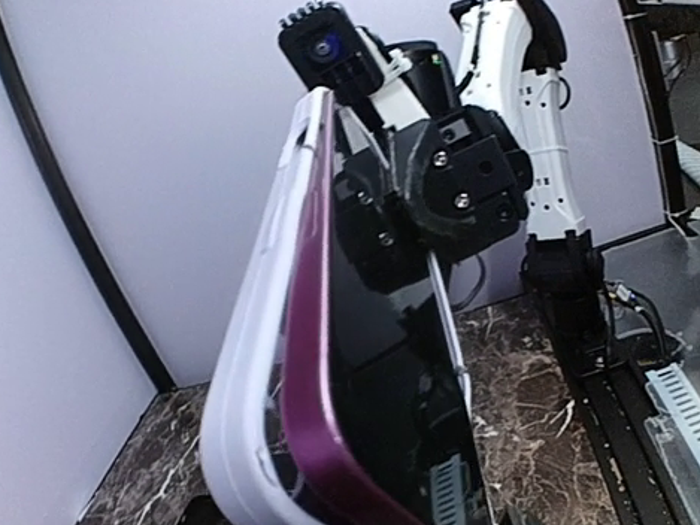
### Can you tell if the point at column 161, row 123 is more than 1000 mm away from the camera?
No

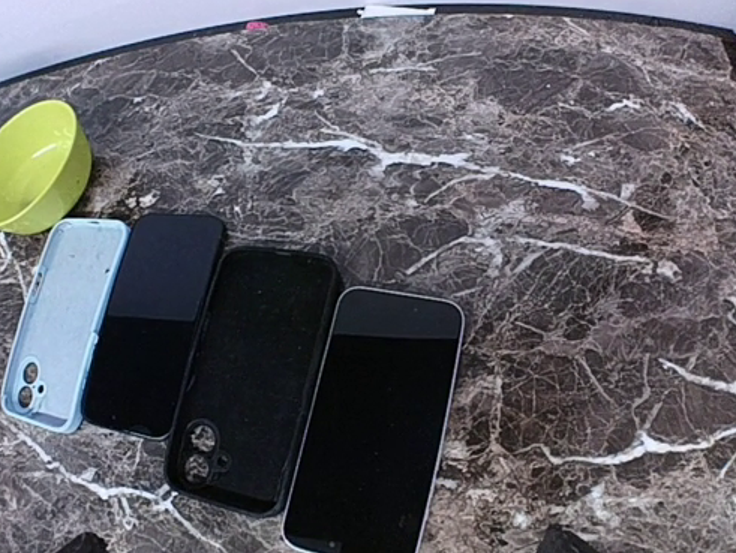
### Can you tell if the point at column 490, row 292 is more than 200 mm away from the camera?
Yes

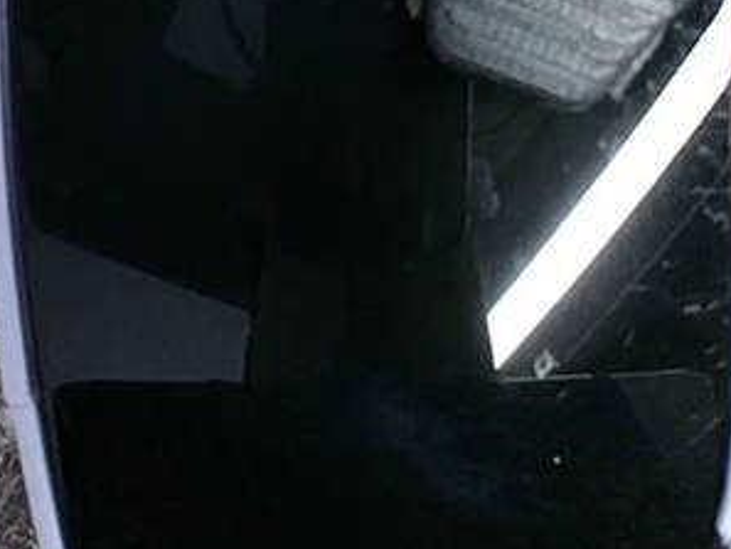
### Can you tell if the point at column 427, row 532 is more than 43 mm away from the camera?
Yes

